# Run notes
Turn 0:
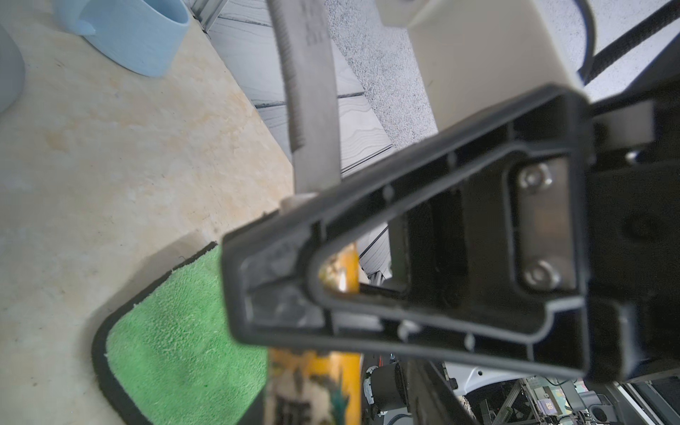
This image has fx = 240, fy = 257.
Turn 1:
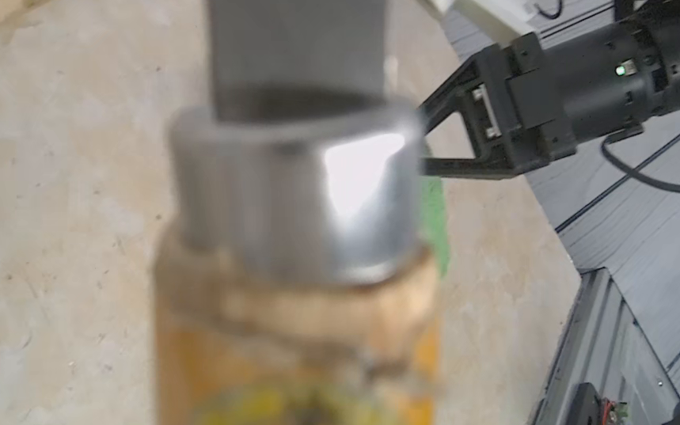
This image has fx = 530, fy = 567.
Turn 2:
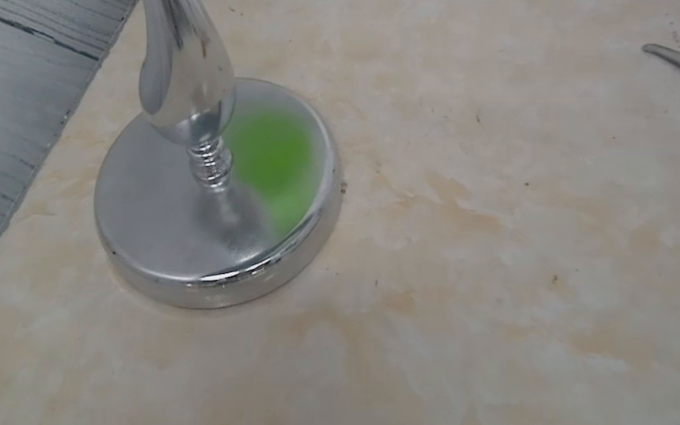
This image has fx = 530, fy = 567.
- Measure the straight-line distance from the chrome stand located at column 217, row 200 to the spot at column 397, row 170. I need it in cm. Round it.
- Approximately 11 cm.
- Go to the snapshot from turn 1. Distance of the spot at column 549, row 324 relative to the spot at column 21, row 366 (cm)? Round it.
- I'd say 51 cm.
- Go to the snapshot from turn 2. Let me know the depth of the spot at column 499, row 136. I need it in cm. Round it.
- It's roughly 33 cm from the lens.
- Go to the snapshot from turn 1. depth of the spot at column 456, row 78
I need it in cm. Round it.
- Roughly 32 cm.
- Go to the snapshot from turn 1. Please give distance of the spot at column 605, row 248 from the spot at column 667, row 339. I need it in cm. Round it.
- Best guess: 13 cm.
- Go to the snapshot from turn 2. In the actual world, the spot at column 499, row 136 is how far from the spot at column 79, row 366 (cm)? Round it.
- My estimate is 26 cm.
